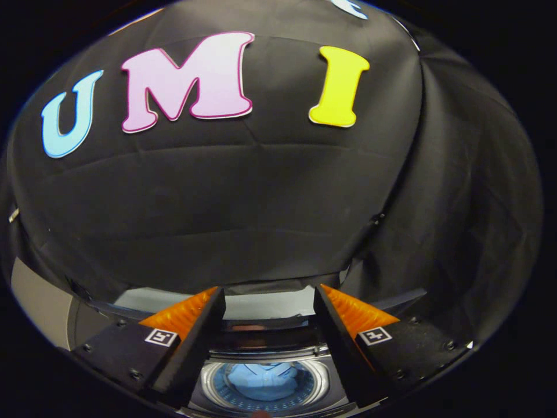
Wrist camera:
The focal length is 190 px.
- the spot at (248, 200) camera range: 61 cm
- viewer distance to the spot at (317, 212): 70 cm
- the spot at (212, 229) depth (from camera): 64 cm
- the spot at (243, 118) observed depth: 44 cm
